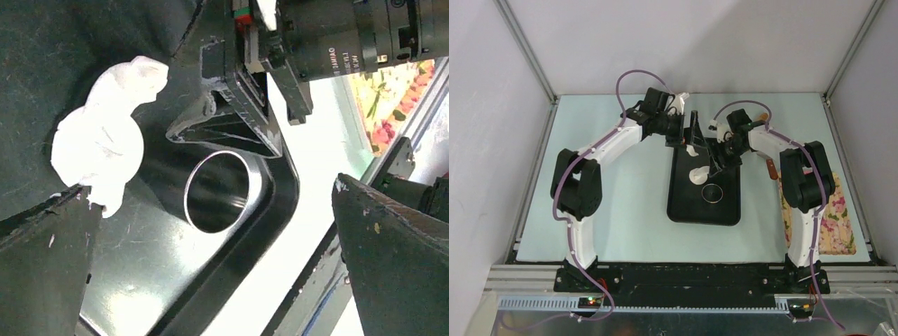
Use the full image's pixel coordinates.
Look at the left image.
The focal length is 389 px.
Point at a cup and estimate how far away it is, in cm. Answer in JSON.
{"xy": [218, 191], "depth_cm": 33.8}
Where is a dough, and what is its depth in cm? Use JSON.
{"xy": [102, 138], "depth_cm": 26.5}
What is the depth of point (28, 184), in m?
0.245
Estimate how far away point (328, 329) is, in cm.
52.4
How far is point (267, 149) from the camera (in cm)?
24.3
